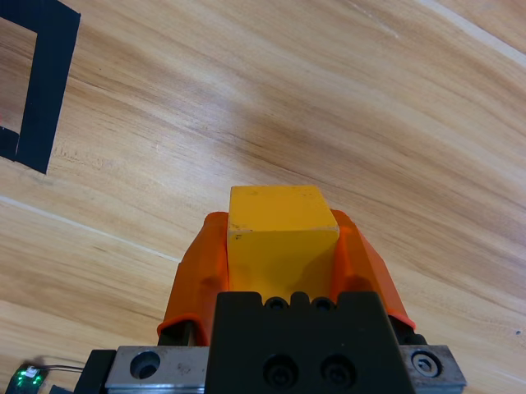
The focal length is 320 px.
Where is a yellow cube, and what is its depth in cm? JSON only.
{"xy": [283, 231], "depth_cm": 11.6}
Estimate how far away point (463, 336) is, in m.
0.282
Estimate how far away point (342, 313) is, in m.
0.077
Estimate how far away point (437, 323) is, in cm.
27.5
